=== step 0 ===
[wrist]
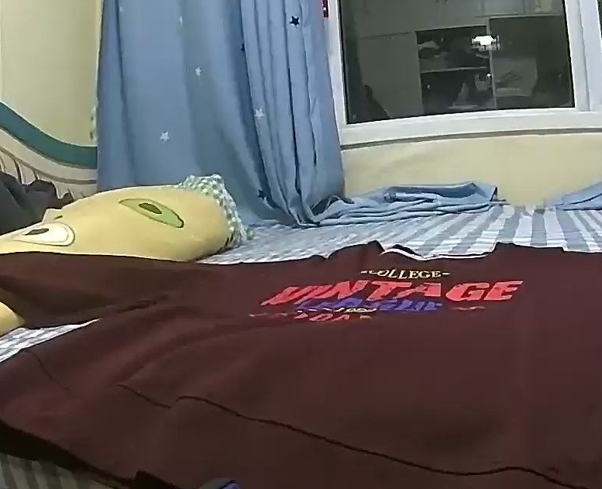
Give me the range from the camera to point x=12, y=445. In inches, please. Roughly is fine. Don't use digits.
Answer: Fifteen inches
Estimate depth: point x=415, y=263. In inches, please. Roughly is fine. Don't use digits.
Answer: Thirty-one inches
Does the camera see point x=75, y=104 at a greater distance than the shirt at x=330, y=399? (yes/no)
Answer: Yes
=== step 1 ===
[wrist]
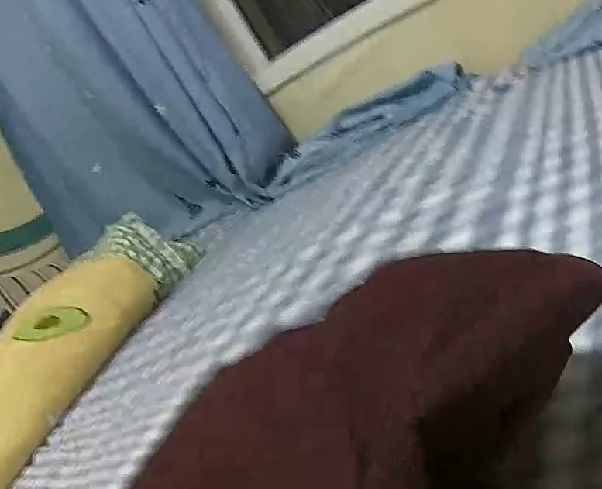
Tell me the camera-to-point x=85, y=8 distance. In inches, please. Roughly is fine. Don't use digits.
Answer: Sixty inches
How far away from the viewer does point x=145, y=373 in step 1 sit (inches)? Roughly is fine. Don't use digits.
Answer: Thirty-one inches
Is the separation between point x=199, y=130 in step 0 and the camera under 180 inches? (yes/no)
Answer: Yes
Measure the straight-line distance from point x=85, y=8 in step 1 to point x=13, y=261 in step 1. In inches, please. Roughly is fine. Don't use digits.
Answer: Thirty-three inches
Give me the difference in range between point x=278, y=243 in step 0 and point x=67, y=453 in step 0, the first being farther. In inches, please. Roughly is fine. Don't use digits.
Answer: Forty-two inches
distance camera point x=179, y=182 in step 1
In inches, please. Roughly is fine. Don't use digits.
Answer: Sixty-eight inches
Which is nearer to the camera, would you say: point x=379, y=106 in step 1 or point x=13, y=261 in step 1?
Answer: Point x=379, y=106 in step 1
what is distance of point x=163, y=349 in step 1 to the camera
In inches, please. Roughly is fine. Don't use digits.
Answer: Thirty-two inches
